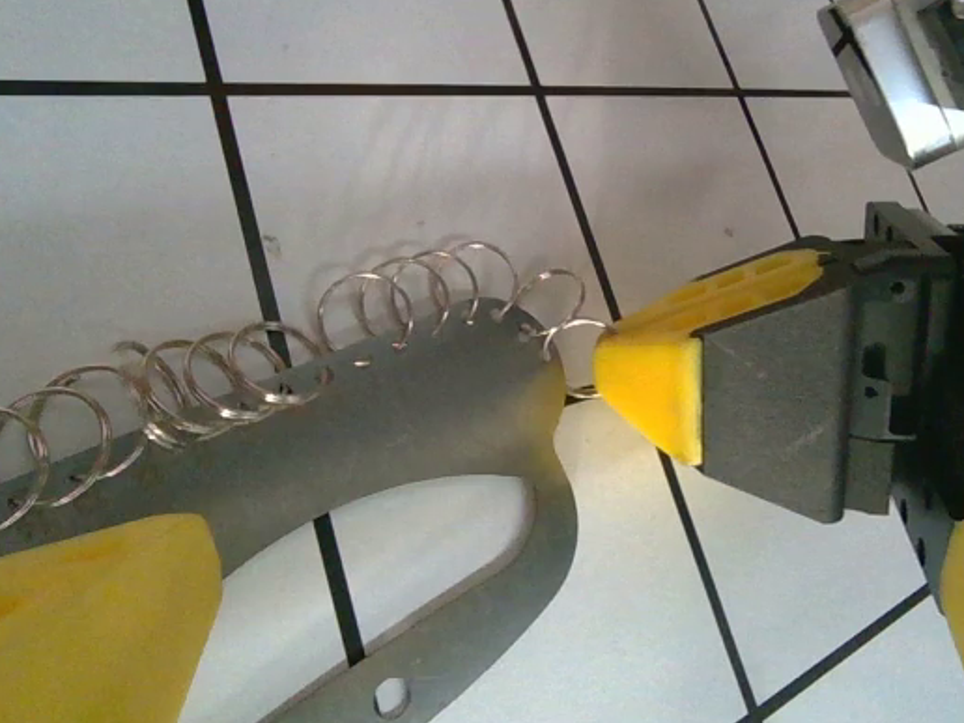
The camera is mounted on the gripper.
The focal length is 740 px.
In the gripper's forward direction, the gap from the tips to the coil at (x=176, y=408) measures 6 cm.
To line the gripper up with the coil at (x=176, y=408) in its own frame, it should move 9 cm left and 2 cm down.
